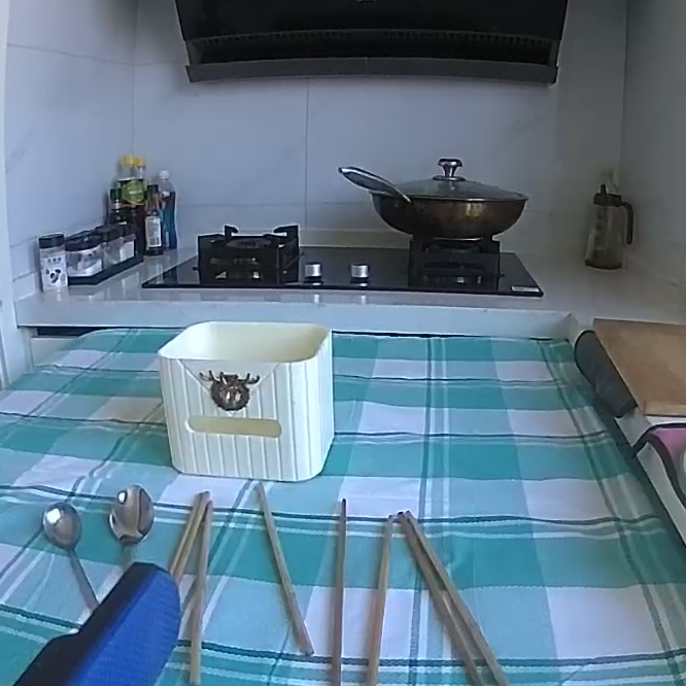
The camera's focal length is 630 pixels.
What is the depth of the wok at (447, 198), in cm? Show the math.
True size ≈ 29.9 cm
Opposite edges: (373, 198), (526, 198)
Apparent size = 526 − 373 = 153 px
Distance from the camera = focal length × true size / apparent size = 630 × 29.9 / 153 = 123.1 cm
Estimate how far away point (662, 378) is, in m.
0.690
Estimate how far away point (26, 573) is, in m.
0.429
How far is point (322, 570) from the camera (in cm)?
48.0
